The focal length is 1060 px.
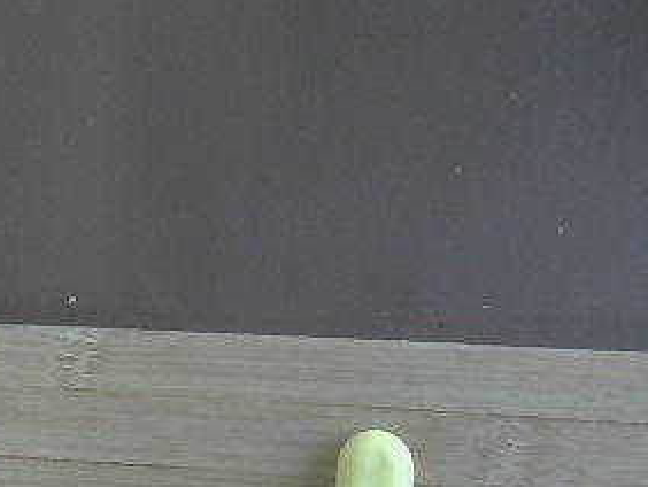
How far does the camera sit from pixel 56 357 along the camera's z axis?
1.076ft

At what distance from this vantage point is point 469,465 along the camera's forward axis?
31.3 centimetres

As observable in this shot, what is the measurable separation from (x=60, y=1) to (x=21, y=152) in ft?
0.172

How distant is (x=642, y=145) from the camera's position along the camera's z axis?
13.13 inches

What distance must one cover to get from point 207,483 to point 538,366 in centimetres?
10.5

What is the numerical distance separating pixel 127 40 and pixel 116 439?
0.432 feet

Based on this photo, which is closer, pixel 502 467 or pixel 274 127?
pixel 502 467

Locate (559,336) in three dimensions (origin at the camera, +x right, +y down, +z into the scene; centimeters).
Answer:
(7.1, 2.9, 33.1)

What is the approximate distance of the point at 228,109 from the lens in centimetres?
34.7

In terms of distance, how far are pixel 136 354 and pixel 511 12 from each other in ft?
0.517

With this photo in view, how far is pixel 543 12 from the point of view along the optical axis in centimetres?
34.0

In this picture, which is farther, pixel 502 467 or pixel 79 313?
pixel 79 313

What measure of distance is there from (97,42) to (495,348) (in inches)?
6.43

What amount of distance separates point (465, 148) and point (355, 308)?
2.39 inches

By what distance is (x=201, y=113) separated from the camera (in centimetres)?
34.8

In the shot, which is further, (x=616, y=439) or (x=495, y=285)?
(x=495, y=285)

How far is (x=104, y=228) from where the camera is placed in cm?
34.7

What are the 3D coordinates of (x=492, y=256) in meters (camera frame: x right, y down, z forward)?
(0.052, 0.004, 0.335)

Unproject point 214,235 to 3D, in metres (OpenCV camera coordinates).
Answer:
(-0.035, -0.003, 0.344)

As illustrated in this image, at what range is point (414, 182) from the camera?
339mm

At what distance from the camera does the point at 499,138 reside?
1.109 feet
